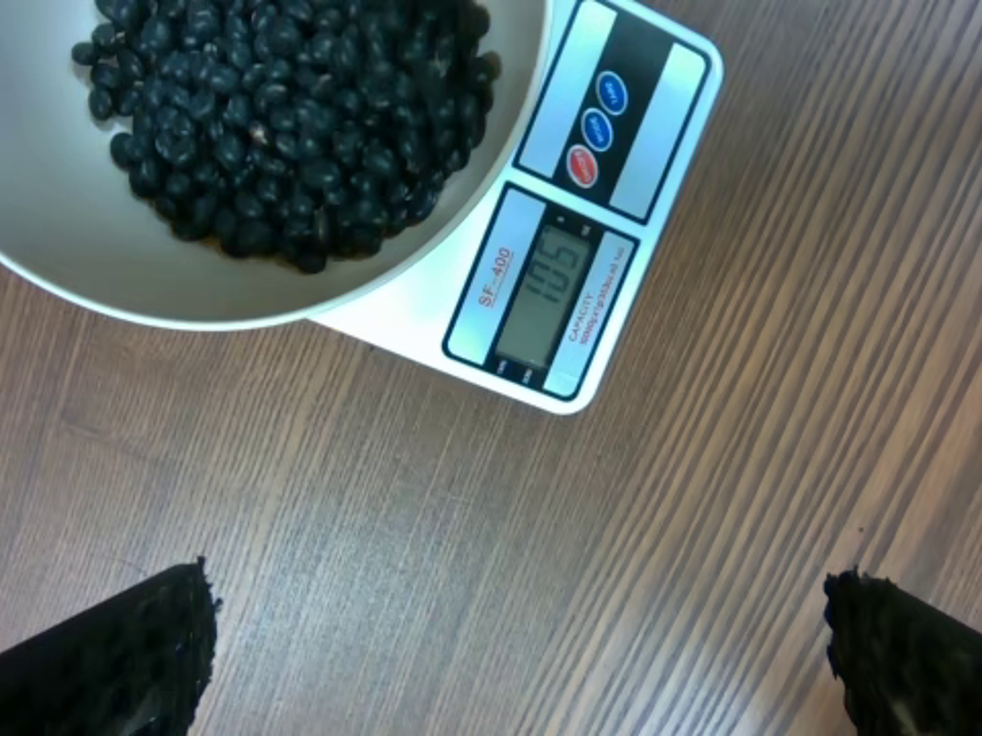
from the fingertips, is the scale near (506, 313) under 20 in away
Yep
